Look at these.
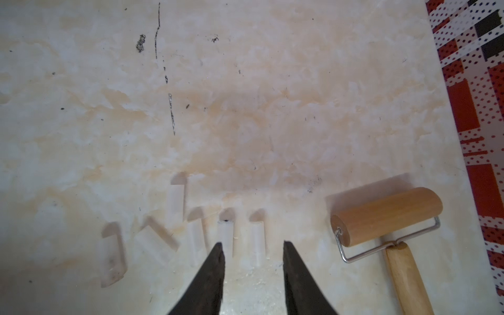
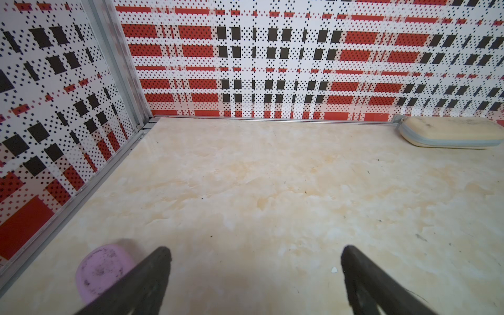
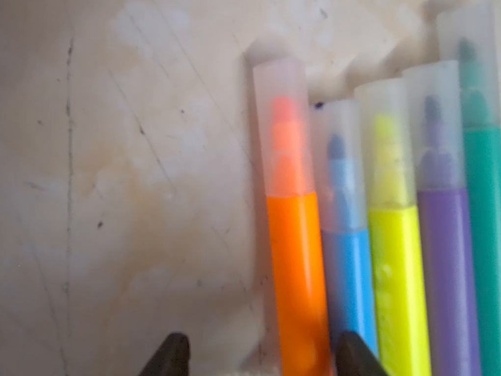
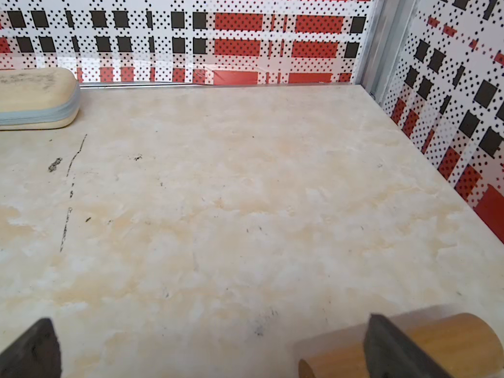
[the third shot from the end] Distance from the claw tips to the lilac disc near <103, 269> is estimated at 6.2 in.
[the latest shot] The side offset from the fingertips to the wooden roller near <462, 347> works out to 5.1 in right.
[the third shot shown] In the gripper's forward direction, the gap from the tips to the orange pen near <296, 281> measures 0.3 in.
